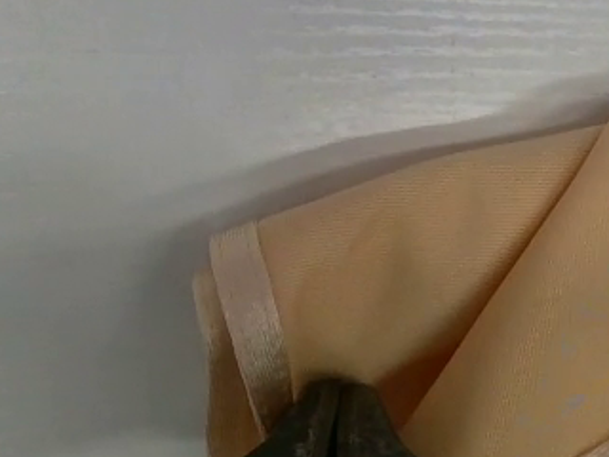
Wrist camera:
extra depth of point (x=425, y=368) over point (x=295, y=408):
21 millimeters
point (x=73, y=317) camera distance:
139 millimeters
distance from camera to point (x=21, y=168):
128 millimeters
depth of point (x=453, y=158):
141 millimeters
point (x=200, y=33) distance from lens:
128 millimeters
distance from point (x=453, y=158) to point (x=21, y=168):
76 millimeters
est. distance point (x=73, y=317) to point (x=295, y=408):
47 millimeters
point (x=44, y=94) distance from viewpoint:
125 millimeters
